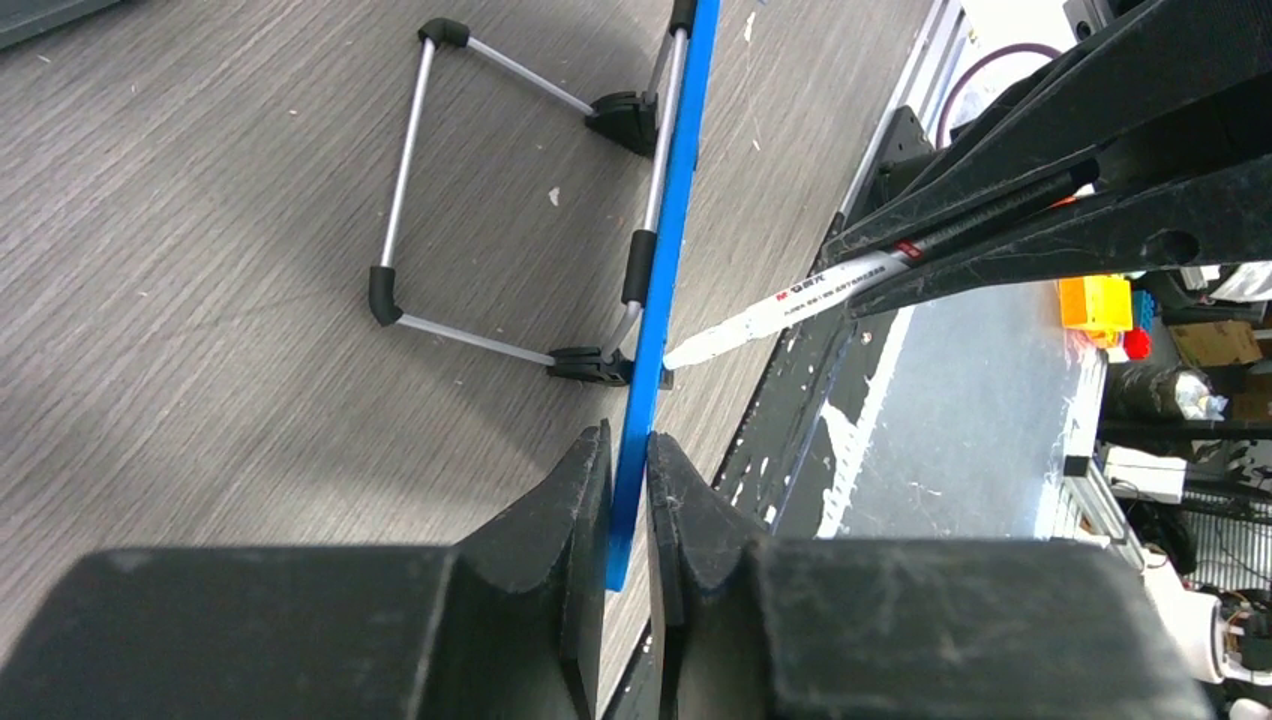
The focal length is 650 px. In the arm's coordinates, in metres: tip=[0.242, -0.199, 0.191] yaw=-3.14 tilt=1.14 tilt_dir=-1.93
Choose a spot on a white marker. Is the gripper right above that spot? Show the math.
White marker: at (840, 281)
Going straight down, the gripper lands at: (385, 447)
Offset right in the image ≈ 0.065 m
Offset up in the image ≈ 0.047 m
Image right, in the arm's axes = (cos(yaw), sin(yaw)) = (cos(-3.14), sin(-3.14)) = (-1.000, -0.002)
Image up, in the arm's axes = (-sin(yaw), cos(yaw)) = (0.002, -1.000)
Move = offset right × image right + offset up × image up = 0.065 × (-1.000, -0.002) + 0.047 × (0.002, -1.000) = (-0.065, -0.047) m
Goal = tip + move = (0.242, -0.199) + (-0.065, -0.047) = (0.177, -0.246) m
Distance to move = √((-0.065)² + (-0.047)²) = 0.080 m
Lined up (within 0.02 m)? 0.080 ≥ 0.02, so no
